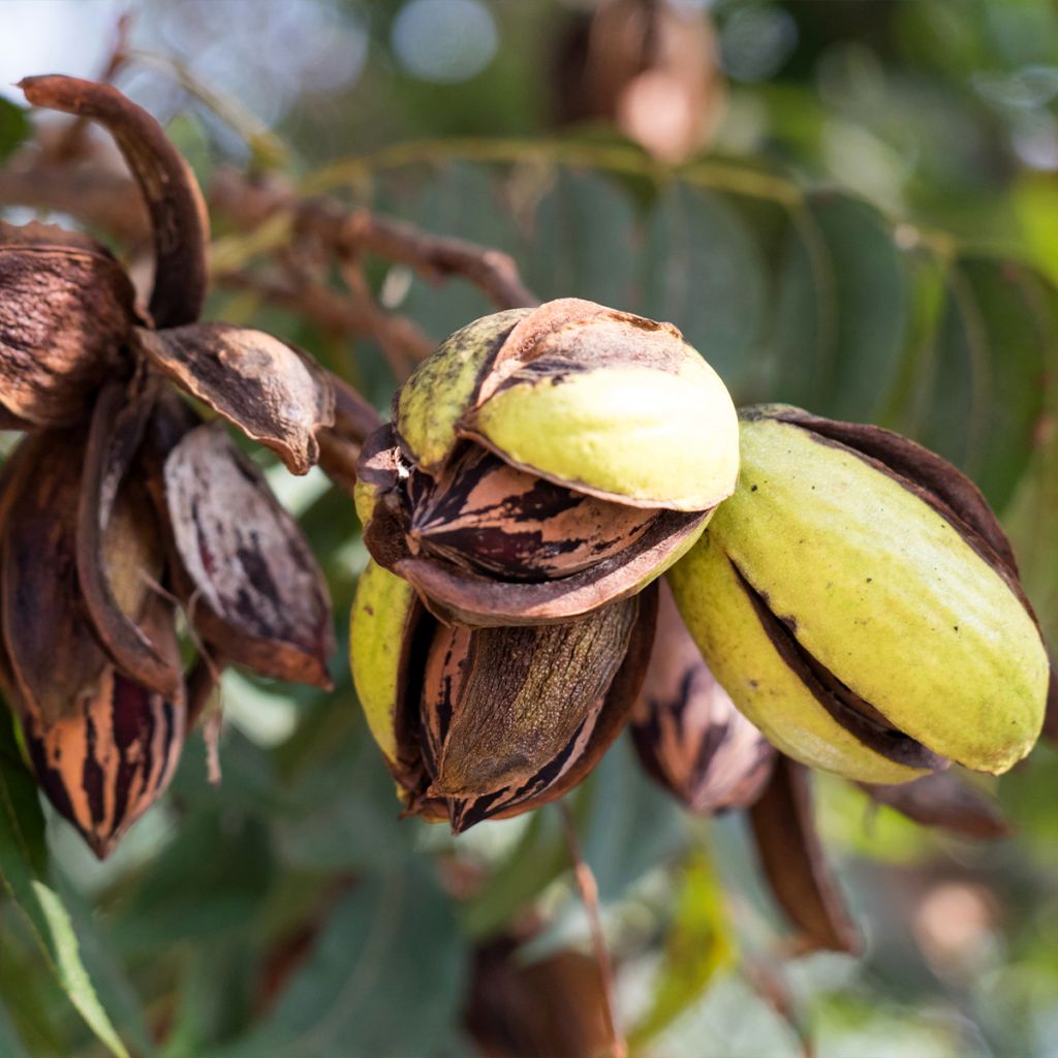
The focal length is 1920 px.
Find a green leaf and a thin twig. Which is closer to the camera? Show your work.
Green leaf: pixel (989, 373), depth ≈ 29.4 cm
Thin twig: pixel (375, 236), depth ≈ 25.4 cm
Depths: 25.4 < 29.4
Answer: thin twig
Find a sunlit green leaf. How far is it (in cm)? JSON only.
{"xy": [707, 281], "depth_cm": 31.6}
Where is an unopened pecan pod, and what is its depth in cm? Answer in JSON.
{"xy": [864, 603], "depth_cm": 18.6}
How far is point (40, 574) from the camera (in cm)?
20.4
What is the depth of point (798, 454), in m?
0.193
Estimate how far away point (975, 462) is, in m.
0.288
